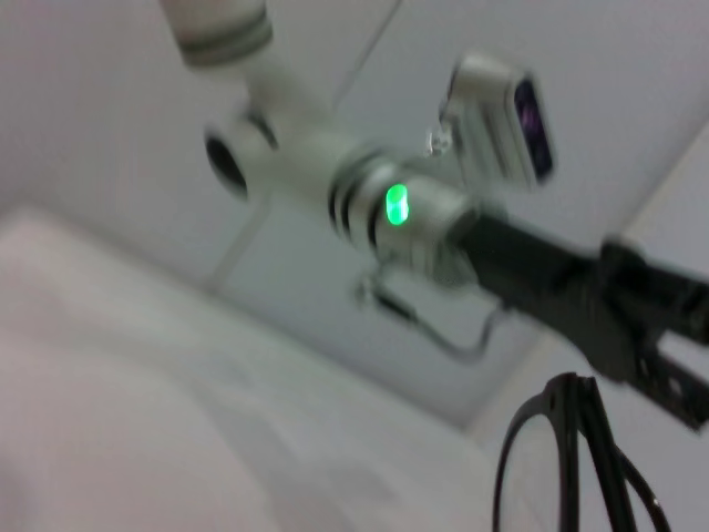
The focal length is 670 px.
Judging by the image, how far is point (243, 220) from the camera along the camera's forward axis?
75.2 centimetres

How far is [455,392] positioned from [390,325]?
0.481 ft

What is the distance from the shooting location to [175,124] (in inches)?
27.51

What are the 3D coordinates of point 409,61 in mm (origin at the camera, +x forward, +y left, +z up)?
(737, -52, 226)

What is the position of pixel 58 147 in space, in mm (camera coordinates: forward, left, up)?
(683, 306, 121)

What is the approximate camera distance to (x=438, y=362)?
2.947 feet

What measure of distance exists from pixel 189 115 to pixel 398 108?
0.742 ft

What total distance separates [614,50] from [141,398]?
63.3 centimetres

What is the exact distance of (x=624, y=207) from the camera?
34.75 inches

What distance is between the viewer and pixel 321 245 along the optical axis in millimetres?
787

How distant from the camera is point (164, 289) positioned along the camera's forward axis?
0.730 metres

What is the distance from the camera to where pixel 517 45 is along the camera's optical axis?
76.0 centimetres

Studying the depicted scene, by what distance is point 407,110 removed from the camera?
2.473 feet

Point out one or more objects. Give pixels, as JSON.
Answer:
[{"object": "black glasses", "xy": [569, 459]}]

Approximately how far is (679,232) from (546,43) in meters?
0.279
